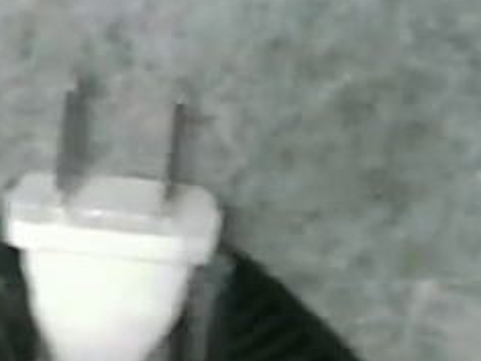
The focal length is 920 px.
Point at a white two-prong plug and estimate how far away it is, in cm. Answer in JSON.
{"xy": [113, 245], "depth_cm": 10.7}
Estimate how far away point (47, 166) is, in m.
0.115
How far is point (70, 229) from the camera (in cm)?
10.7
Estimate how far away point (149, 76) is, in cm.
11.0
